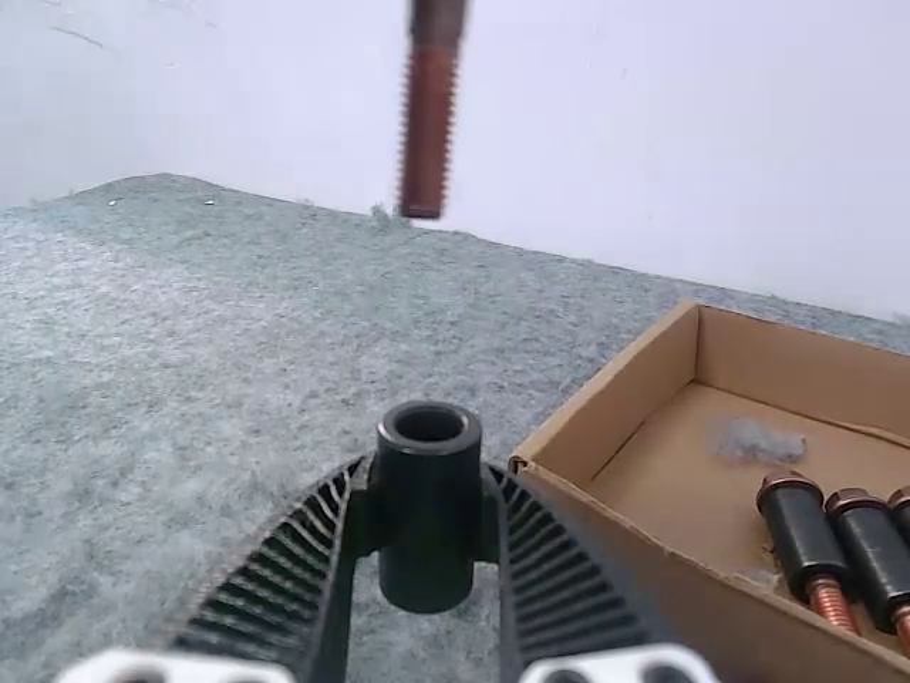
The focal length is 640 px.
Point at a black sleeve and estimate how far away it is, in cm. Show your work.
Location: (428, 528)
Endpoints: (425, 401), (425, 613)
Span in the image = 613 - 401 = 212 px
Actual span ≈ 3.8 cm
Distance = focal length * actual span / span in the image = 640 * 3.8 / 212 = 11.5 cm
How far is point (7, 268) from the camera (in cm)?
43.4
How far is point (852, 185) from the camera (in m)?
0.368
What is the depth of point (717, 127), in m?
0.392
